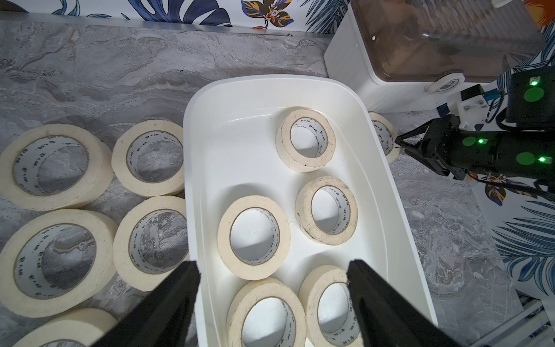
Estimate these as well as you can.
claw tip to the shallow white plastic tub at [236, 112] distance	32.2 centimetres
gripper advance to level with the roll beneath at [85, 324]	6.5 centimetres
jaw alignment to the roll beneath at [85, 324]	22.7 centimetres left / 18.2 centimetres down
